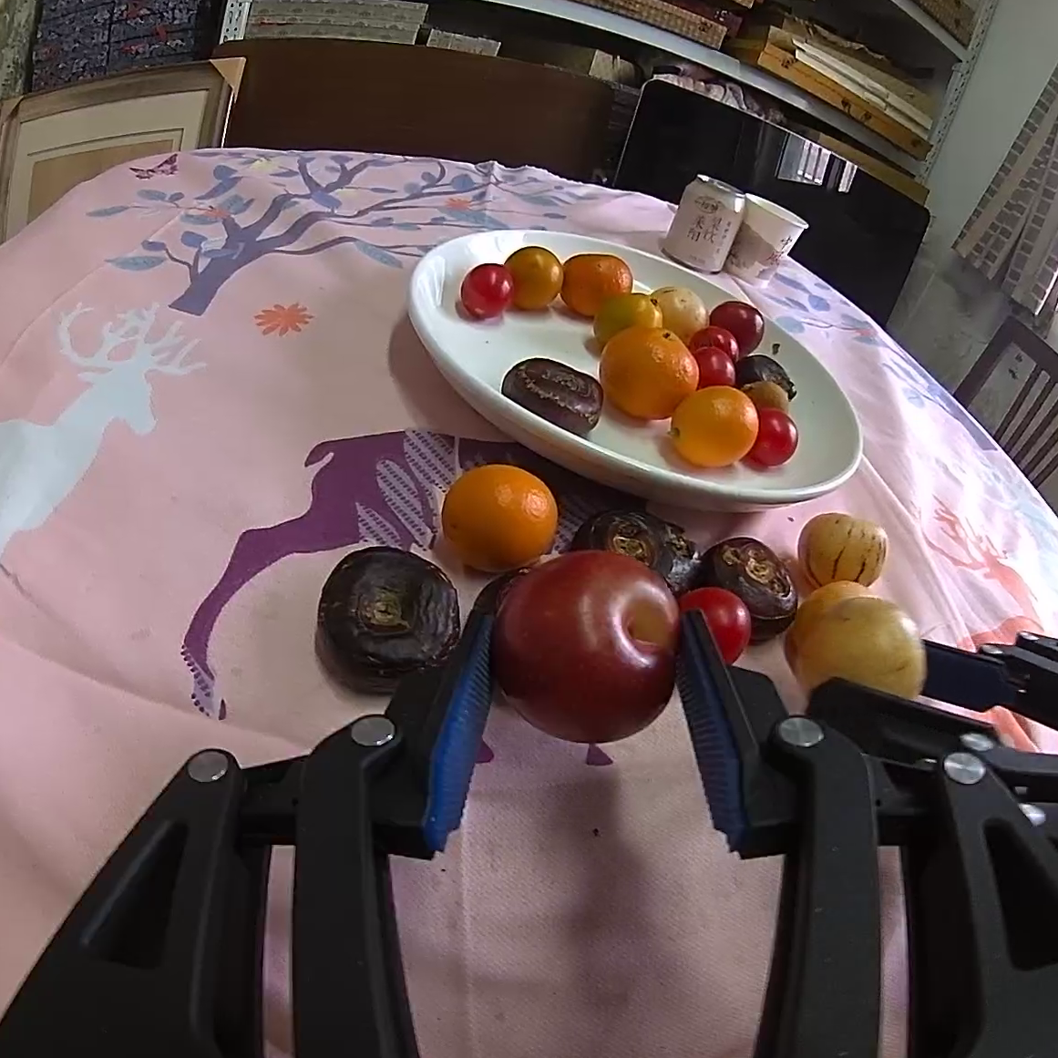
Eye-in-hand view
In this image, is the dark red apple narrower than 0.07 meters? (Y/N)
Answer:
Y.
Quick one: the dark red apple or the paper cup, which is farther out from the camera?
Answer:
The paper cup.
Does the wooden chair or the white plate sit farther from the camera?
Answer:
The wooden chair.
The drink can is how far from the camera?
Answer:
0.490 meters.
